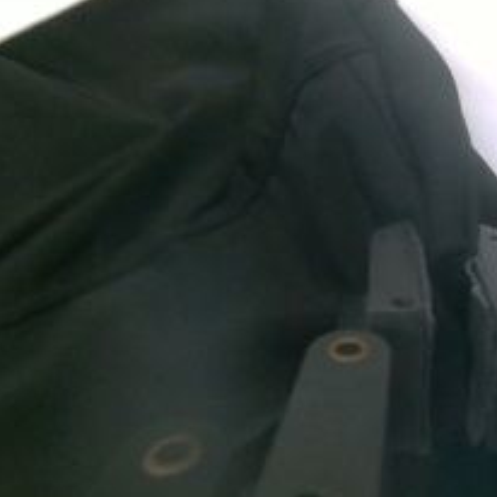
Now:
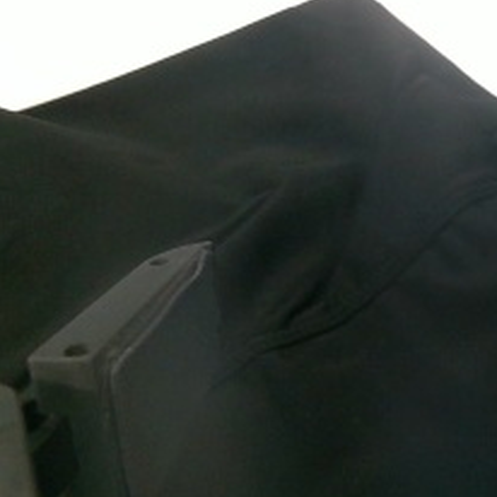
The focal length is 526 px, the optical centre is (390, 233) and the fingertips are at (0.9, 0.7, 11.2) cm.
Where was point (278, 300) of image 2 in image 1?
[189, 199]
